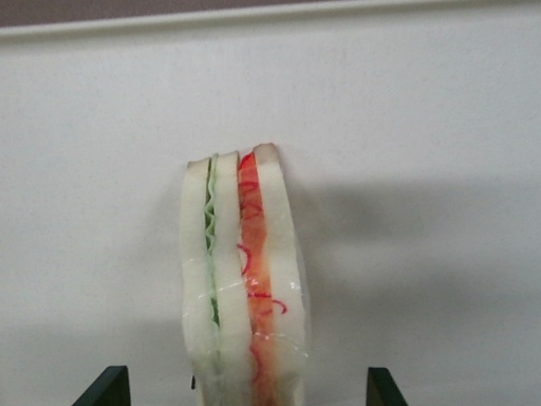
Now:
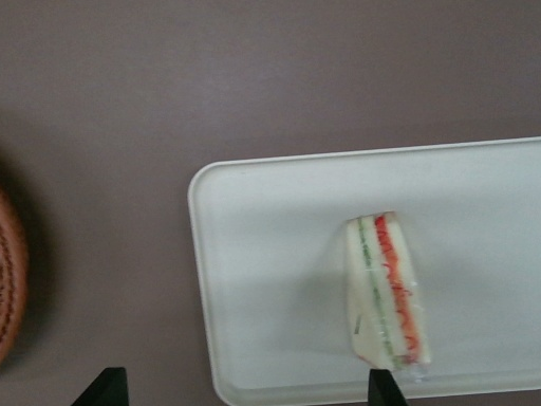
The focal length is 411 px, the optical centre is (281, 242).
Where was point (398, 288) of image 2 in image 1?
[261, 295]
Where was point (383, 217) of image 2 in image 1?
[253, 154]
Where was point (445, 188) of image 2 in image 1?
[375, 99]
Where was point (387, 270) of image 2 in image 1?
[243, 257]
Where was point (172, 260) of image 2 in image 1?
out of view
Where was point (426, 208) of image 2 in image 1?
[340, 140]
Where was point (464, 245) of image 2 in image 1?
[414, 212]
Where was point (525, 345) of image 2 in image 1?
[524, 388]
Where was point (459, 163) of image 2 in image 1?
[400, 47]
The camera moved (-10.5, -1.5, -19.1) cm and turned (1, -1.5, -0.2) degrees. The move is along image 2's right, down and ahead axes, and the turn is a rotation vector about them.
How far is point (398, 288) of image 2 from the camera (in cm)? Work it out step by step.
Same point in image 1: (261, 295)
Lens distortion: small
With the camera's turn undone = (261, 295) rotated by (-1, 1.5, 0.2) degrees = (272, 302)
Disparity in x = 272 - 398 = -126 px
Pixels from centre = 272 - 281 = -9 px
Depth = (focal length × move right - pixels from centre × move ahead) / disparity = (411 × (-10.5) - (-9) × (-19.1)) / (-126) = (-4315.5 - 171.9) / (-126) = -4487.4 / (-126) = 35.6 cm
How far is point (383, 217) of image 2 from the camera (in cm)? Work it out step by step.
Same point in image 1: (253, 154)
Lens distortion: small
With the camera's turn undone = (253, 154) rotated by (-1, 1.5, 0.2) degrees = (264, 162)
Disparity in x = 264 - 383 = -119 px
Pixels from centre = 264 - 281 = -17 px
Depth = (focal length × move right - pixels from centre × move ahead) / disparity = (411 × (-10.5) - (-17) × (-19.1)) / (-119) = (-4315.5 - 324.7) / (-119) = -4640.2 / (-119) = 39.0 cm
